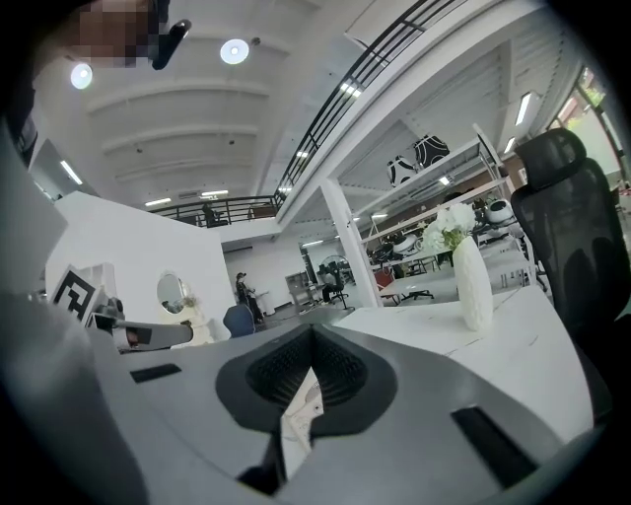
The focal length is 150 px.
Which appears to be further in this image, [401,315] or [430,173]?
[430,173]

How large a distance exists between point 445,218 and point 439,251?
0.064m

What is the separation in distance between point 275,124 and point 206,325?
5.105 metres

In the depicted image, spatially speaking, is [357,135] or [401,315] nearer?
[401,315]

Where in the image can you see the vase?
[471, 280]

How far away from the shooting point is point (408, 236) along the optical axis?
1.724m

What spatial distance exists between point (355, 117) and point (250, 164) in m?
5.829

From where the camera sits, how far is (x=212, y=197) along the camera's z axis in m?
6.098

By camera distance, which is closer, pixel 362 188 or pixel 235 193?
pixel 362 188

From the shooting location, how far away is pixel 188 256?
1.863 m

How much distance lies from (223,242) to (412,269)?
4553 millimetres

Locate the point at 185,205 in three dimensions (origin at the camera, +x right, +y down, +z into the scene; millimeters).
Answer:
(-3604, -1279, 3306)

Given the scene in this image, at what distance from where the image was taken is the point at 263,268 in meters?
5.011

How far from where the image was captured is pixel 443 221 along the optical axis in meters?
0.228

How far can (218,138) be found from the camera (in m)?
3.929

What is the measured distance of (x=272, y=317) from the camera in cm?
424.5

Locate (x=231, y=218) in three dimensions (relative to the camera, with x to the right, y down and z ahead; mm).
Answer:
(-2656, -1047, 4348)

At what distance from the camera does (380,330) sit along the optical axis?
0.415 m
